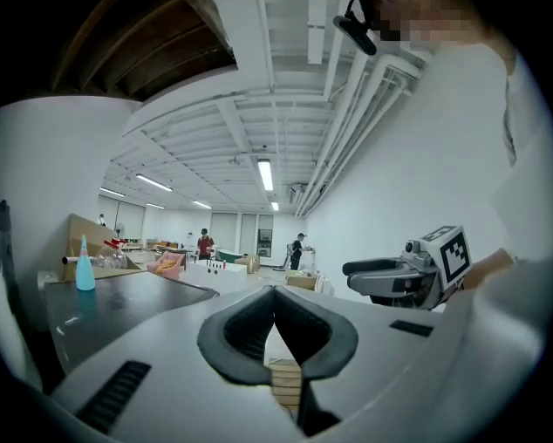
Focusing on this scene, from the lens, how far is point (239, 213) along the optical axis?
4889 millimetres

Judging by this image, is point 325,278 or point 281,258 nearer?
point 325,278

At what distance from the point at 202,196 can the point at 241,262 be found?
9.096 ft

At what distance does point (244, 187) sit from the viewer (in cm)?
386.4

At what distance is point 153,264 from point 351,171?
4.252 meters

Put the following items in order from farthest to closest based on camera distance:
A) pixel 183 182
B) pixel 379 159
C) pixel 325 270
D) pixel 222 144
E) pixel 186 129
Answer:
pixel 183 182, pixel 325 270, pixel 222 144, pixel 186 129, pixel 379 159

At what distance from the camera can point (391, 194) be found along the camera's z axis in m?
0.991

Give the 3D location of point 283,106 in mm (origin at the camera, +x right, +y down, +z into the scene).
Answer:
(83, -1320, 1239)

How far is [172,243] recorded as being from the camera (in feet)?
13.882

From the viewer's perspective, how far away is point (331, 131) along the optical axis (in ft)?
3.885

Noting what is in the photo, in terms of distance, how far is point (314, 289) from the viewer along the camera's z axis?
99.16 inches

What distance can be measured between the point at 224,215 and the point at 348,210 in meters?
4.348

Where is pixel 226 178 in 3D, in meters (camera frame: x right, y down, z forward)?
(-1.323, -1.148, 3.274)

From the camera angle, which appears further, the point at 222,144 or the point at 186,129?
the point at 222,144

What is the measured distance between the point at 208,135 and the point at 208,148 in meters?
0.358

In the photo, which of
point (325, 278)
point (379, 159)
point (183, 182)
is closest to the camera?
point (379, 159)

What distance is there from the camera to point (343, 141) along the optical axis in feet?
4.234

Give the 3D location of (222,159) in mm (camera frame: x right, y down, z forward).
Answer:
(-1062, -1247, 2376)

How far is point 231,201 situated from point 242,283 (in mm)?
2818

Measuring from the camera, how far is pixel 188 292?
472mm

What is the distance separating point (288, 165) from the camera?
2.559m

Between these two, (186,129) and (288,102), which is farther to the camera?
(186,129)

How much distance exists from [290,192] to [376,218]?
101.66 inches
